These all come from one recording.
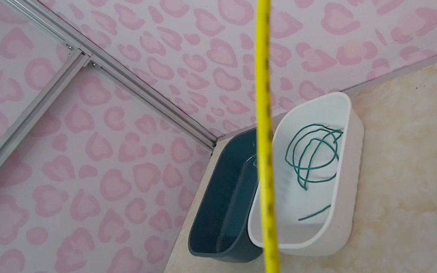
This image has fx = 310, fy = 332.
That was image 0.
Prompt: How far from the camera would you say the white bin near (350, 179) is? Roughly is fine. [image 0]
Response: about 41 cm

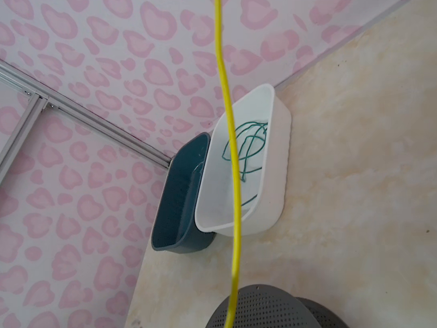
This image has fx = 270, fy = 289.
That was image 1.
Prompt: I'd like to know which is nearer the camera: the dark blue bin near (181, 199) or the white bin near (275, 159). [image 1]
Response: the white bin

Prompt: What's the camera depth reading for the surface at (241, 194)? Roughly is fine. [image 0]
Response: about 66 cm

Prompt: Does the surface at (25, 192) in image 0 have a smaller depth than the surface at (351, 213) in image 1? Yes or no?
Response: no

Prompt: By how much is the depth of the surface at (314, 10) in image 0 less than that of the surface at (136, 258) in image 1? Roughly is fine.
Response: 32 cm

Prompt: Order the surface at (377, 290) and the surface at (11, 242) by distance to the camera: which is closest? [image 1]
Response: the surface at (377, 290)

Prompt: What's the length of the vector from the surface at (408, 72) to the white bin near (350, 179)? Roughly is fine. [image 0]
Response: about 22 cm

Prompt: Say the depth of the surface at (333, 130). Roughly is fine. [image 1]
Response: about 40 cm

